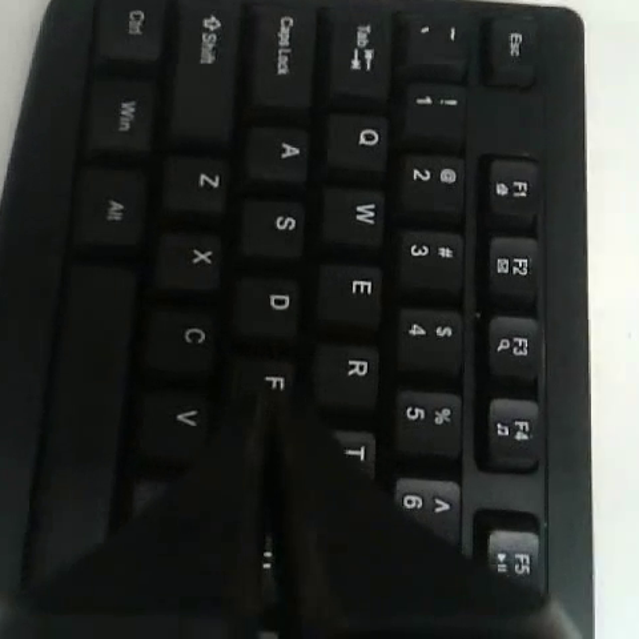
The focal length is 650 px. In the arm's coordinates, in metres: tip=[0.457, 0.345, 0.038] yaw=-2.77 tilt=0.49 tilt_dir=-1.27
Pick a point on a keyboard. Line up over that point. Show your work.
Keyboard: at (309, 200)
Going straight down, the gripper lands at: (263, 458)
Error right in the picture ≈ 0.011 m
Error up in the picture ≈ 0.060 m
Picture right, in the arm's axes = (cos(yaw), sin(yaw)) = (cos(-2.77), sin(-2.77)) = (-0.932, -0.363)
Picture up, in the arm's axes = (-sin(yaw), cos(yaw)) = (0.363, -0.932)
Move = error right · picture right + error up · picture up = 0.011 · (-0.932, -0.363) + 0.060 · (0.363, -0.932) = (0.012, -0.060) m
Goal = tip + move = (0.457, 0.345) + (0.012, -0.060) = (0.469, 0.285) m
Distance to move = √(0.012² + (-0.060)²) = 0.061 m
Lined up already (within 0.02 m)? 0.061 ≥ 0.02, so no
